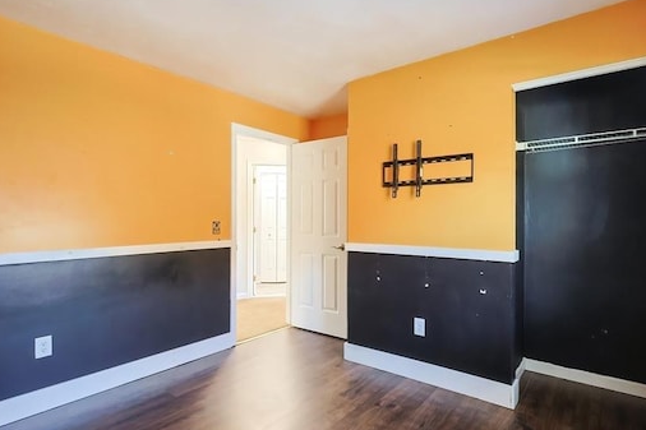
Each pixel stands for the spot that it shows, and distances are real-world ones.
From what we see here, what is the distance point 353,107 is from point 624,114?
2011 mm

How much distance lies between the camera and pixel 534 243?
2.66m

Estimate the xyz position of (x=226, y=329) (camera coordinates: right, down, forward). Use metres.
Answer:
(-0.90, 1.08, 3.34)

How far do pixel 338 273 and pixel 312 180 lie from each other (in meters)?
1.05

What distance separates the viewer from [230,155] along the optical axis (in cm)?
340

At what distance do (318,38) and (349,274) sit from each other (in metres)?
1.89

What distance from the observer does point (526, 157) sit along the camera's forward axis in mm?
2675

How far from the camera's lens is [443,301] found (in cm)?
248

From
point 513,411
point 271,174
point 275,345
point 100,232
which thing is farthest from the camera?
point 271,174

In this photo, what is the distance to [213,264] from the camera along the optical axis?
10.7 ft

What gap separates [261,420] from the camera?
211cm

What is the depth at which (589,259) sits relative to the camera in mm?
2439

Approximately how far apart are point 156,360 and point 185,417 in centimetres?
83

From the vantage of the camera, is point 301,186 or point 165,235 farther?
point 301,186

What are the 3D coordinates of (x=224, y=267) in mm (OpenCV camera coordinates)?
(-924, 493, 3340)

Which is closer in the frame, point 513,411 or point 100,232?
point 513,411

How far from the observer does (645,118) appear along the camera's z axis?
218cm

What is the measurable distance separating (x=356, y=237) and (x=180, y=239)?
151 centimetres

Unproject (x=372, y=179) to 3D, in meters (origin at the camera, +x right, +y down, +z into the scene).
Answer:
(0.43, -0.31, 2.95)

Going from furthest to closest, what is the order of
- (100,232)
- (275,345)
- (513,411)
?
1. (275,345)
2. (100,232)
3. (513,411)

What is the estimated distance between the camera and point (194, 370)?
112 inches

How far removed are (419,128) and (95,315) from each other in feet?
8.95

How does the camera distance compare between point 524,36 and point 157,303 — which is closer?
point 524,36
